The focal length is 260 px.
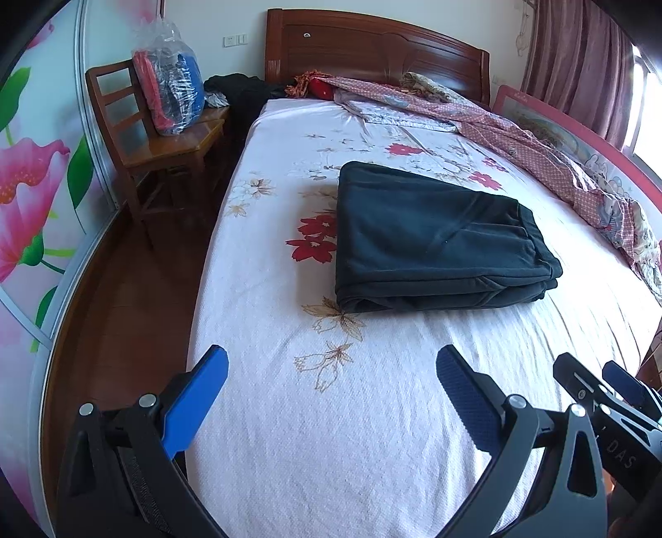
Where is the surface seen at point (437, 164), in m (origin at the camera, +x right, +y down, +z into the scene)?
(0.269, -0.282, 0.550)

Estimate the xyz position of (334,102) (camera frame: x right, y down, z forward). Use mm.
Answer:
(21, -839, 1015)

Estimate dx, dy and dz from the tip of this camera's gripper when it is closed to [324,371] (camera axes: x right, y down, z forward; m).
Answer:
(-0.005, 0.043, 0.073)

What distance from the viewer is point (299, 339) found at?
0.729 feet

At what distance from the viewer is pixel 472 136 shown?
0.82 m

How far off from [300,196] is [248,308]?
0.697 feet

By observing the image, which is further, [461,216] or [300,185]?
[300,185]

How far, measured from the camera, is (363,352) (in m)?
0.22

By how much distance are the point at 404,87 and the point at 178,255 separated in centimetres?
161.1

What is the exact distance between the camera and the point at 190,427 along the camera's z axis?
71mm

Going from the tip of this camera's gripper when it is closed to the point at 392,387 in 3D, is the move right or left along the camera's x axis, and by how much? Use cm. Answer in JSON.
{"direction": "right", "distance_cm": 5.3}

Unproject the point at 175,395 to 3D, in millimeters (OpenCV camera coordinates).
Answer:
(-54, 41, 70)

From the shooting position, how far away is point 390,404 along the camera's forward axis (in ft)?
0.61

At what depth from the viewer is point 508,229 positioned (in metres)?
0.28

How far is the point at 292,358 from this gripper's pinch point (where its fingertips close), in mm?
92

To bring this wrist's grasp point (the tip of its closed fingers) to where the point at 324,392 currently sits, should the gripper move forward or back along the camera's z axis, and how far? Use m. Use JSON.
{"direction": "forward", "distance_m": 0.061}

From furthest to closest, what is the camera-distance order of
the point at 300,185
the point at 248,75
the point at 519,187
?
the point at 248,75 → the point at 519,187 → the point at 300,185

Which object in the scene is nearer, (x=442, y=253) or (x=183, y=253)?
(x=442, y=253)

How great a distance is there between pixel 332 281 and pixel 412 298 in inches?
3.36

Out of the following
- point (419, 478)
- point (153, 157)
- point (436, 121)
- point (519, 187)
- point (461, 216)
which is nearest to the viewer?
point (419, 478)

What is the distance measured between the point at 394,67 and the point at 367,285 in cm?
189.5

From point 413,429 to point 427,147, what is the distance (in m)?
0.73

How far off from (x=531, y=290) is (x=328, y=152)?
1.567 feet

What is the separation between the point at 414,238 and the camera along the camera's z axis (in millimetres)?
263

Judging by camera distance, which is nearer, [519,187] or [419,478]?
[419,478]

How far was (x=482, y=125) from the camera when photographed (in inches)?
32.67

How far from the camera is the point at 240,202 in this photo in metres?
0.36
